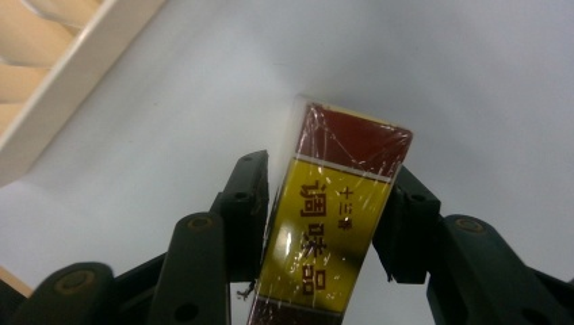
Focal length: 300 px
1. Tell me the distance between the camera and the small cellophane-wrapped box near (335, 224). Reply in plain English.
The depth of the small cellophane-wrapped box near (335, 224) is 3.0 inches.
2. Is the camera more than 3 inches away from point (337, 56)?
Yes.
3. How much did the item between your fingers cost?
I can't tell from the photo.
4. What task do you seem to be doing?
I seem to be picking up or holding a small wrapped box of seasoning with my gripper.
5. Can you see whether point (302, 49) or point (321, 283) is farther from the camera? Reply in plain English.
Of point (302, 49) and point (321, 283), the one with the larger depth is point (302, 49).
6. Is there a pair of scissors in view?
No, none is visible.
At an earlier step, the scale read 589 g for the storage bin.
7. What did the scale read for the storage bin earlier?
The scale read 589 g for the storage bin.
